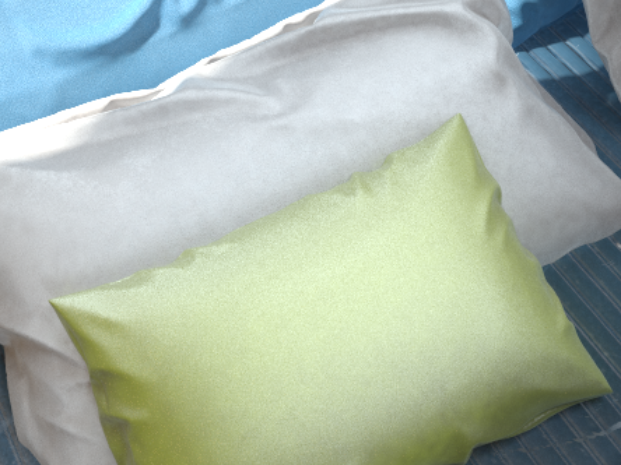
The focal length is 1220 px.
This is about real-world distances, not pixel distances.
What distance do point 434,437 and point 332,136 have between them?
32 centimetres

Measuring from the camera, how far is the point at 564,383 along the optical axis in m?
1.25

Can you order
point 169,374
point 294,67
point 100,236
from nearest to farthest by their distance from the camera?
point 169,374 → point 100,236 → point 294,67

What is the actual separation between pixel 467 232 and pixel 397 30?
26cm

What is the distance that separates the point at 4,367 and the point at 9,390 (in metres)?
0.06

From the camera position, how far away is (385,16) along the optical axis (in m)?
1.34

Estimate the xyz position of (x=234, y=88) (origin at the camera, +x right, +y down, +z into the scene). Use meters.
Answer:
(-0.08, -0.15, 1.30)

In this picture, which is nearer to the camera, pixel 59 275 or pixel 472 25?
pixel 59 275

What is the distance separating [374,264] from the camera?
1.19m

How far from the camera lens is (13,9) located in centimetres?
136

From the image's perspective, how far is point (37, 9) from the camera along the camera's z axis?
1367 millimetres

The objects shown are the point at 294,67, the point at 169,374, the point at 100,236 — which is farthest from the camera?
the point at 294,67

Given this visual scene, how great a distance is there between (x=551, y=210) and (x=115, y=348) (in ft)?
1.66

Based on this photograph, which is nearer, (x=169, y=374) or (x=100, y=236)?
(x=169, y=374)

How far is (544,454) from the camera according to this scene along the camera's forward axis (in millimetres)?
1277

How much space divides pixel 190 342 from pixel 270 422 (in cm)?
10

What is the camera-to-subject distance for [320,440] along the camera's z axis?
115 cm

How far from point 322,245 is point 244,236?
0.27ft

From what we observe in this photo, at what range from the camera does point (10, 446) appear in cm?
132

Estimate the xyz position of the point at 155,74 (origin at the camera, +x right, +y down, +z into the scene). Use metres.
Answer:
(-0.18, -0.18, 1.40)

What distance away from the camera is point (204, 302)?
1.18m

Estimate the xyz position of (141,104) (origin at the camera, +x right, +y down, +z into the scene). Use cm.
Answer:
(-18, -14, 129)

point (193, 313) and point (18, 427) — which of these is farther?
point (18, 427)
